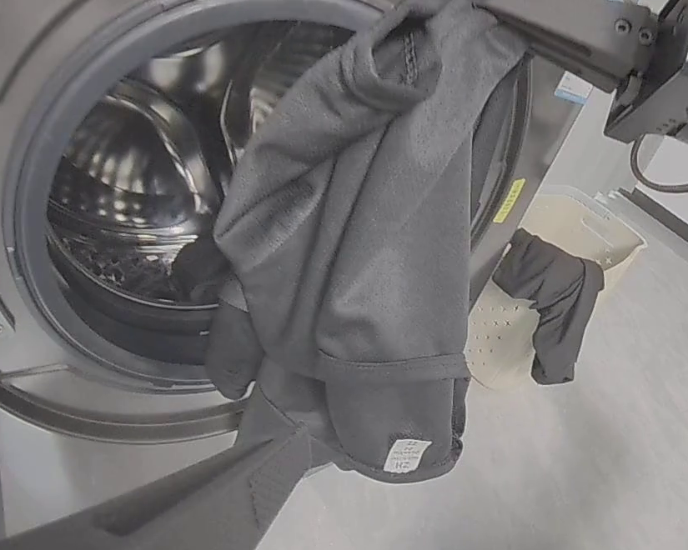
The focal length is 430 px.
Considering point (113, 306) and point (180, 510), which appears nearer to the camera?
point (180, 510)

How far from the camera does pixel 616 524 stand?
0.658 metres

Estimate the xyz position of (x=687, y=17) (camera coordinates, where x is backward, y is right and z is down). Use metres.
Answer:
(-0.093, 0.105, -0.084)

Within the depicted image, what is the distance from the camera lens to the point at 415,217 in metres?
0.189

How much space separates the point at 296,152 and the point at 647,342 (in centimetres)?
135.6

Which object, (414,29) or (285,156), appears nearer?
(414,29)

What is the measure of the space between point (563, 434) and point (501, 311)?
332 mm

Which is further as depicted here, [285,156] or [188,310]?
[188,310]

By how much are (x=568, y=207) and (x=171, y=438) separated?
0.954 meters

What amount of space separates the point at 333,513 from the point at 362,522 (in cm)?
4.5

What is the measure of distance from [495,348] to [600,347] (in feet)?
1.615

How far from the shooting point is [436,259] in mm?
200

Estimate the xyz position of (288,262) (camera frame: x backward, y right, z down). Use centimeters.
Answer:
(-23.4, -2.9, -0.6)

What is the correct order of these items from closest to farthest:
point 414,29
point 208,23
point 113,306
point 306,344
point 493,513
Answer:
1. point 414,29
2. point 208,23
3. point 306,344
4. point 113,306
5. point 493,513

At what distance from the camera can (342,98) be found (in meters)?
0.168

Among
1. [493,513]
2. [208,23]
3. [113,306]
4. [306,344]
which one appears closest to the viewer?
[208,23]

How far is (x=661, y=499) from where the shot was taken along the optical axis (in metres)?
0.698

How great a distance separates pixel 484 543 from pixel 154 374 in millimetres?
566

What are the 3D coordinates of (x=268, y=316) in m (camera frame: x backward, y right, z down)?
(-0.259, -0.044, 0.024)

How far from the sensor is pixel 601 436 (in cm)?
81.8

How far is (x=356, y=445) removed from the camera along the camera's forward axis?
265mm

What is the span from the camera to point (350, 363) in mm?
233

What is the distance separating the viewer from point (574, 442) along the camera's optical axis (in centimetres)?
80.1
